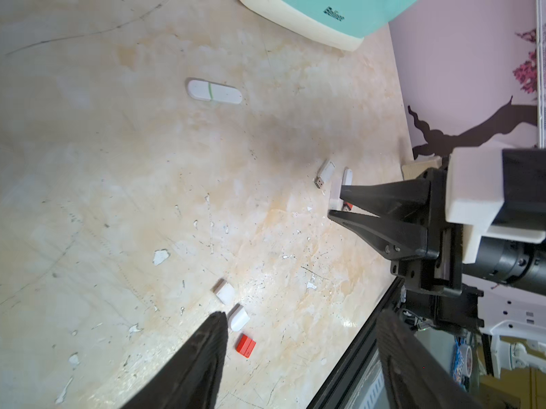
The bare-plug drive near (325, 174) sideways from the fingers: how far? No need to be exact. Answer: 4 centimetres right, roughly.
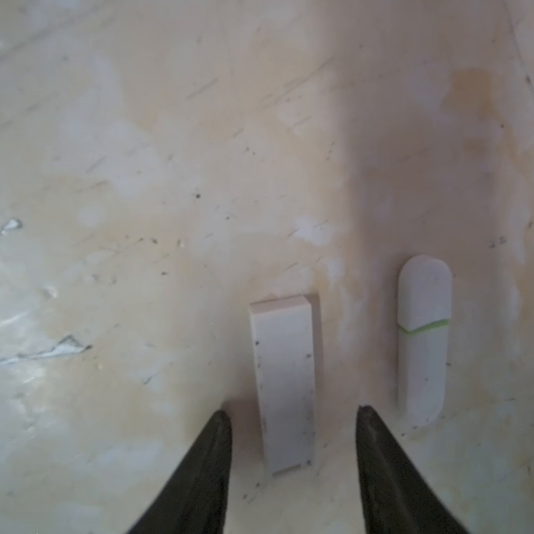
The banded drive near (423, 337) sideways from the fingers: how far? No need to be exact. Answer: 4 centimetres right, roughly.
